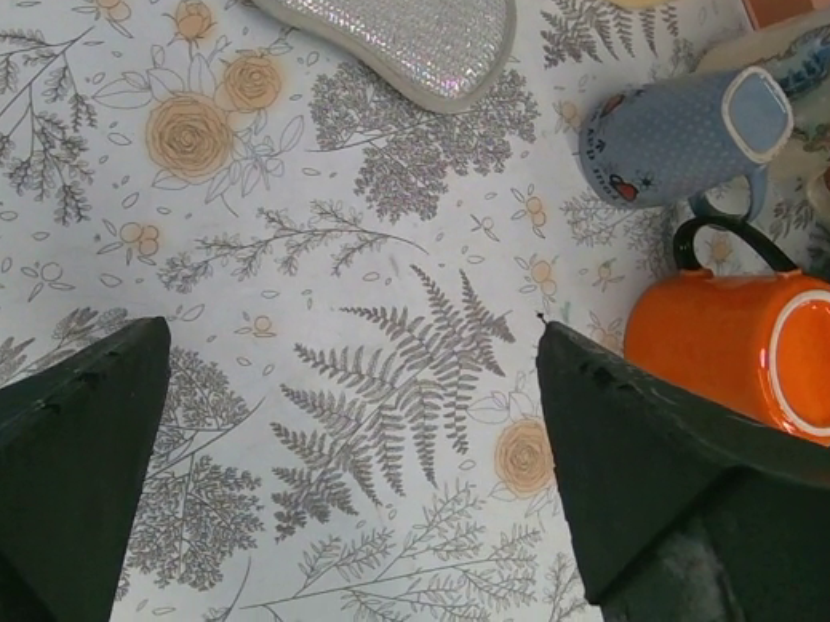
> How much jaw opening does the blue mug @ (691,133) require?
6.1 cm
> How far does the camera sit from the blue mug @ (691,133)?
32.9 cm
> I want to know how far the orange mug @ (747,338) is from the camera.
32.2 cm
